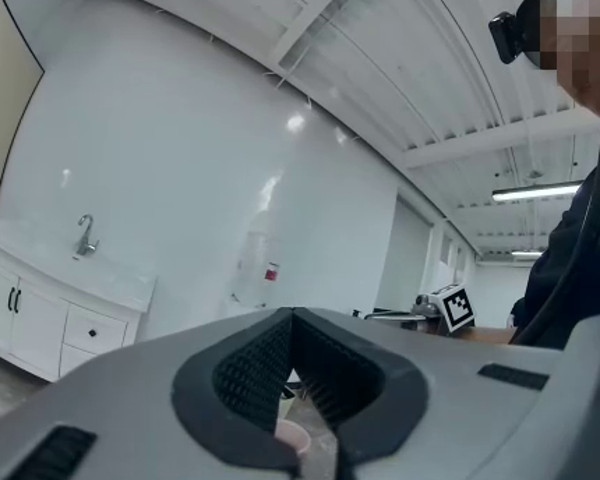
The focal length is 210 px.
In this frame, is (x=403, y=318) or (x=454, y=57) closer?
(x=403, y=318)

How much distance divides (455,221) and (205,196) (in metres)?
4.199

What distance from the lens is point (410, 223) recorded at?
313.3 centimetres

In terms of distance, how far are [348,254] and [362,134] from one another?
4.232 ft

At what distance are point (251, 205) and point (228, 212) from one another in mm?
196

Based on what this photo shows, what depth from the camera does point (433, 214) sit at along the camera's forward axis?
330.9 cm

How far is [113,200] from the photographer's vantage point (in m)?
1.057

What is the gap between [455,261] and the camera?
409.3cm

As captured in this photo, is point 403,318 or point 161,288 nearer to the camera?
point 403,318

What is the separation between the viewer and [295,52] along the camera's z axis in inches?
54.55

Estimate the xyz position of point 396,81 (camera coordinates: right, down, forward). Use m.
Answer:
(0.867, -1.337, 1.421)

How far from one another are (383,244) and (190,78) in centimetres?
260.0

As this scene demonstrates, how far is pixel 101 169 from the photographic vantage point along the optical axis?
0.984m

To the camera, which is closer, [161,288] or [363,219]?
[161,288]

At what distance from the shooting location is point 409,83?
1390mm

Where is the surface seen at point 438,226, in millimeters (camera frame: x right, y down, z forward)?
(2592, -183, 3559)

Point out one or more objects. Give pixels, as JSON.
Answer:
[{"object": "cabinet", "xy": [49, 314]}]

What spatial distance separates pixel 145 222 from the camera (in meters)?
1.186
